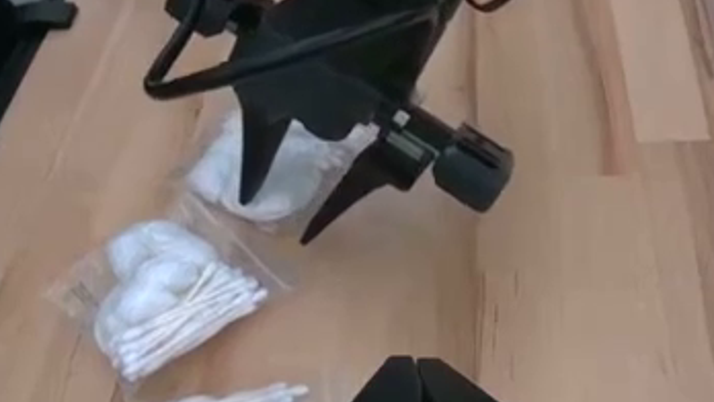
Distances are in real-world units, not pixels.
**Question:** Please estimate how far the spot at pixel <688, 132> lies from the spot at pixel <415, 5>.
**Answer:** 0.218 m

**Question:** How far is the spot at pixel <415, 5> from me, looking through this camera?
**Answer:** 0.263 m

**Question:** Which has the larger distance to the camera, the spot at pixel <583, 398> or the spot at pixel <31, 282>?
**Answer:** the spot at pixel <31, 282>

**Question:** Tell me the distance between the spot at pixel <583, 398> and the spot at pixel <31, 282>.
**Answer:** 0.310 m

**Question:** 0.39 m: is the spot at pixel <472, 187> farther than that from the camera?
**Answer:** no

